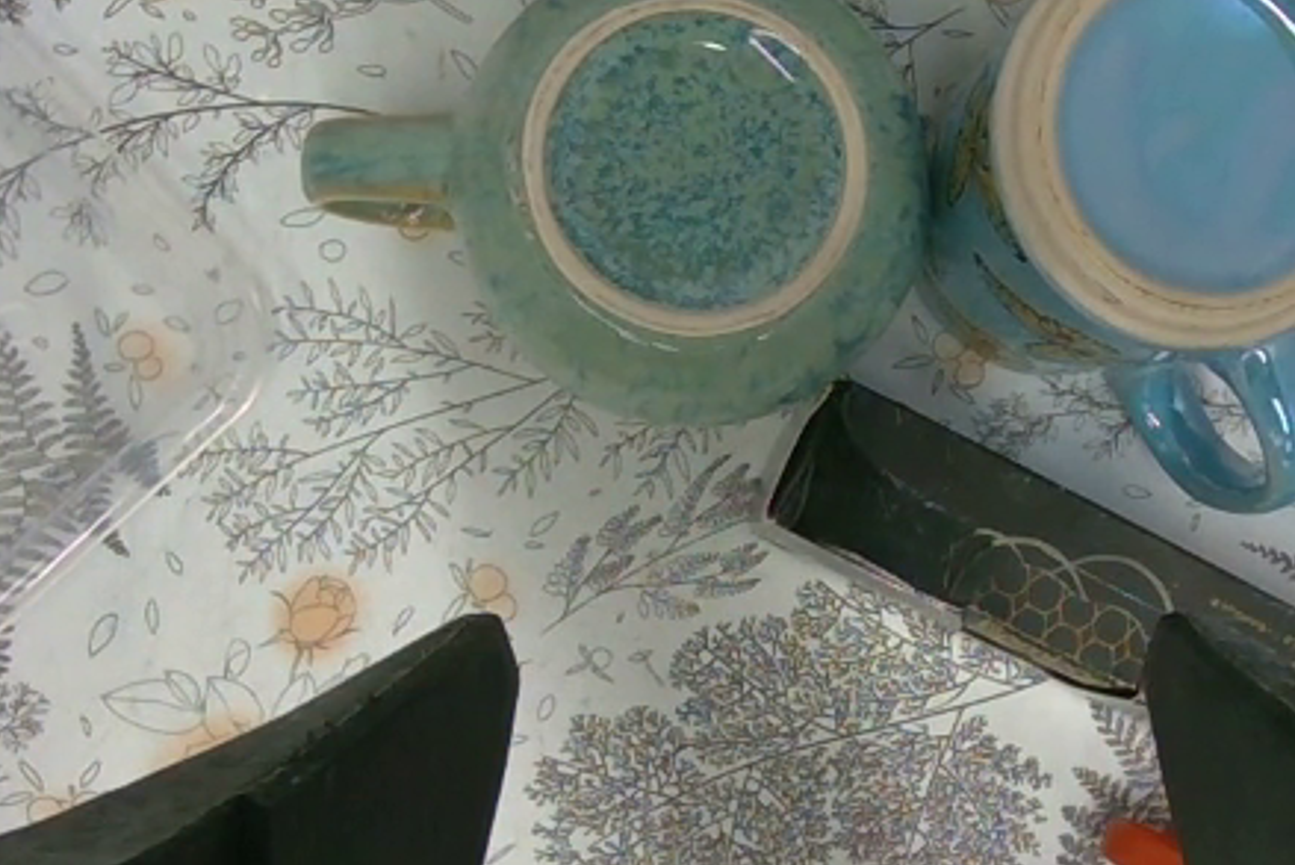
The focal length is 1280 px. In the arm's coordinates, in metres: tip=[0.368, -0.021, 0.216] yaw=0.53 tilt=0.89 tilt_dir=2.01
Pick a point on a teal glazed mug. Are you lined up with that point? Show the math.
Teal glazed mug: at (1166, 146)
Where the gripper would land if lowered vertically: (757, 557)
Gap right in the image ≈ 0.076 m
Gap up in the image ≈ 0.084 m
Image right, in the arm's axes = (cos(yaw), sin(yaw)) = (cos(0.53), sin(0.53)) = (0.863, 0.506)
Image up, in the arm's axes = (-sin(yaw), cos(yaw)) = (-0.506, 0.863)
Move = gap right * image right + gap up * image up = 0.076 * (0.863, 0.506) + 0.084 * (-0.506, 0.863) = (0.023, 0.111) m
New position = tip + move = (0.368, -0.021) + (0.023, 0.111) = (0.391, 0.090) m
Length of the move = sqrt(0.023^2 + 0.111^2) = 0.113 m
Lined up (within 0.02 m)? 0.113 >= 0.02, so no
